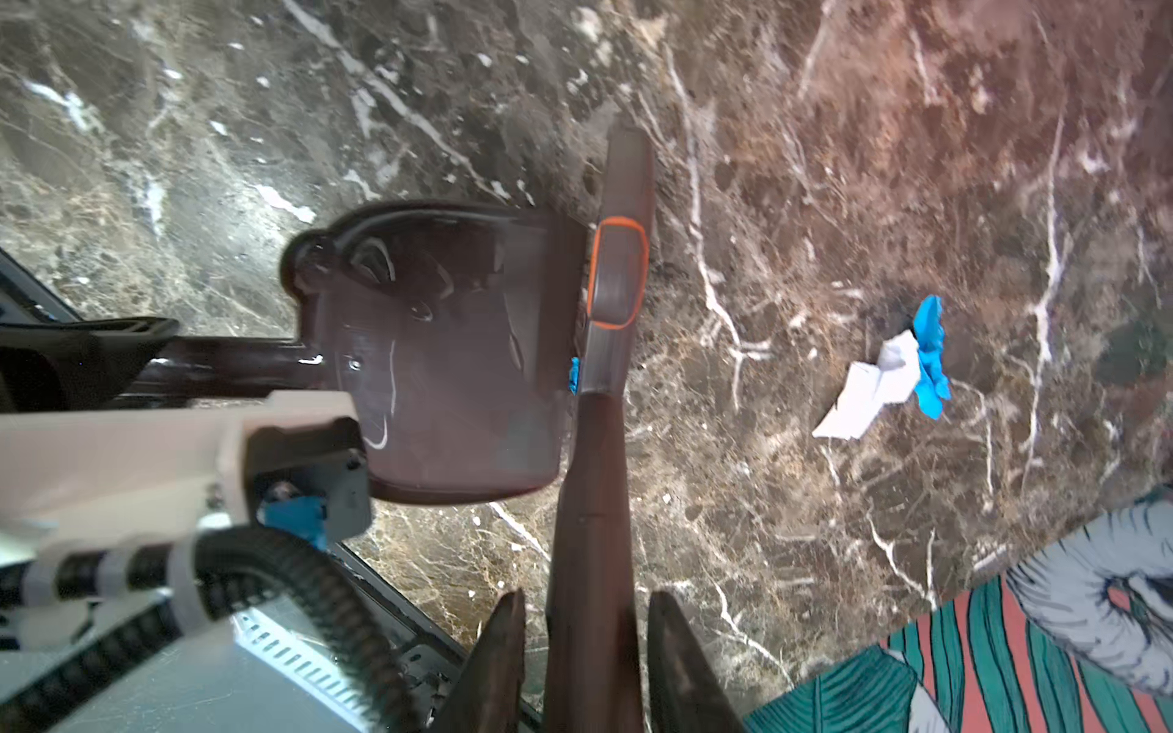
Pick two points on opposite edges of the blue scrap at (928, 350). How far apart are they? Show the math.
True span ≈ 8.7 cm
Endpoints: (923, 301), (936, 419)
Span in pixels = sqrt((936 - 923)^2 + (419 - 301)^2) = 119 px
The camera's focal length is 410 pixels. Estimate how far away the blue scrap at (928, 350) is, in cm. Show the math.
Distance = focal length * true span / span in pixels = 410 * 8.7 / 119 = 30.0 cm
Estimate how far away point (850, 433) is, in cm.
33.4
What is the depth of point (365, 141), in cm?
22.9
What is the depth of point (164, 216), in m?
0.23
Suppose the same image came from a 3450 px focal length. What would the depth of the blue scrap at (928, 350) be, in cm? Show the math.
Distance = focal length * true span / span in pixels = 3450 * 8.7 / 119 = 252.2 cm
